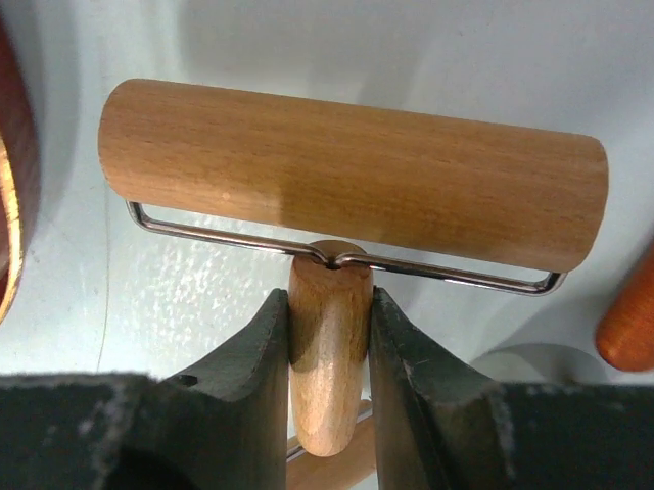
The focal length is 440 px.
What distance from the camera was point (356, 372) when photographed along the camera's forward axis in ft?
0.42

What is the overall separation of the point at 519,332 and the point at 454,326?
27mm

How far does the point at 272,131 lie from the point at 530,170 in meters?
0.05

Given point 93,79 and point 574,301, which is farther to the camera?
point 574,301

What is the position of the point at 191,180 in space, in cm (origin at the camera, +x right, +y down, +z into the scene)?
(-3.0, -1.4, 9.8)

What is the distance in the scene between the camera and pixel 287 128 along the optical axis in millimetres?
93

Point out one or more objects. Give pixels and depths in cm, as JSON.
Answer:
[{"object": "wooden dough roller", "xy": [352, 174], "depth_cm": 9.0}, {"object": "roller handle", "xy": [330, 338], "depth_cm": 12.2}]

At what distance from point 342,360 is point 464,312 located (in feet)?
0.24

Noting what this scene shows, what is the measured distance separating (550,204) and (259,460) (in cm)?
7.1

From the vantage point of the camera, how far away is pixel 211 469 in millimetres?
52

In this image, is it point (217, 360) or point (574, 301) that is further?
point (574, 301)

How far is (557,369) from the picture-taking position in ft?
0.57

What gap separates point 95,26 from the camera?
0.12 metres

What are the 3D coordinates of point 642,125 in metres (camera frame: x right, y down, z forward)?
(0.090, -0.034, 0.122)

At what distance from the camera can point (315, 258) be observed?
125mm

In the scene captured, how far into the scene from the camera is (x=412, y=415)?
0.203ft

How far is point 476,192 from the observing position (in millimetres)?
87

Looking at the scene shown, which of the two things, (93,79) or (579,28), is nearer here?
(579,28)
